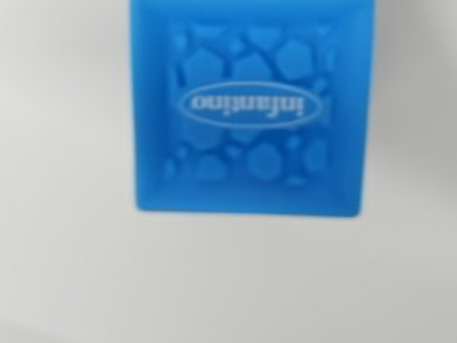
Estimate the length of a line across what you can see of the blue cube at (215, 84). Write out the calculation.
Physical span ≈ 5.3 cm
Edge pixels: (133, 82), (367, 88)
Apparent span = sqrt((367 - 133)^2 + (88 - 82)^2) = 234 px
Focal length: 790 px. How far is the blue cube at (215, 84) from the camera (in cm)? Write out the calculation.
Distance = focal length * physical span / apparent span = 790 * 5.3 / 234 = 17.9 cm
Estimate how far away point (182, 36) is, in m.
0.18
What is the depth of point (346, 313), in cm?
25.4
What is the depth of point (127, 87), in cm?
23.4
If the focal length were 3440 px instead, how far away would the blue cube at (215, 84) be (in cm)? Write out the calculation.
Distance = focal length * physical span / apparent span = 3440 * 5.3 / 234 = 77.9 cm
